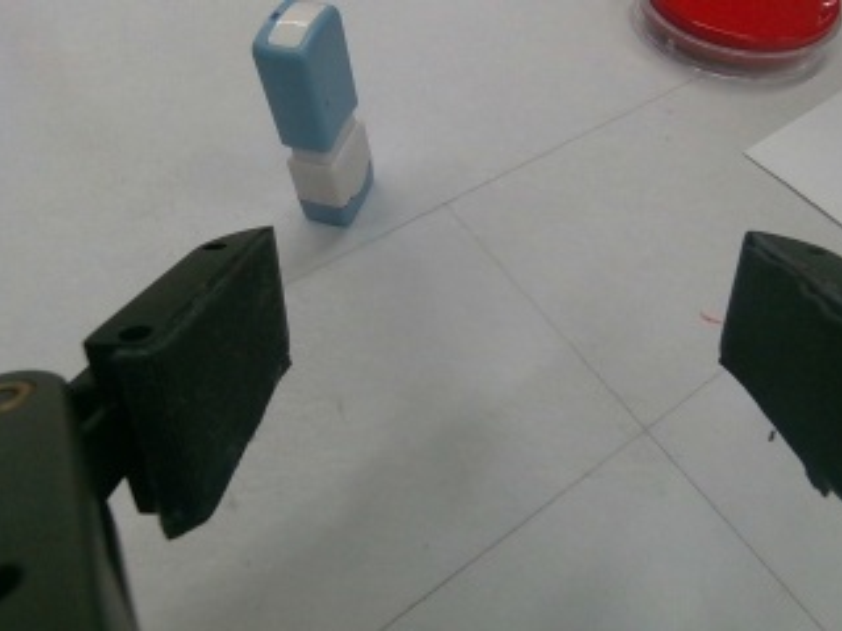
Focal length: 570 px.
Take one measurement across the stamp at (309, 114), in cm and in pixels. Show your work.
Actual span: about 2.3 cm
Opposite edges: (275, 122), (355, 104)
Span in pixels = sqrt((355 - 275)^2 + (122 - 104)^2) = 82 px
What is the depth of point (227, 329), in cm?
8.3
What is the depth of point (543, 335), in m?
0.159
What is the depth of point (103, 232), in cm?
17.2
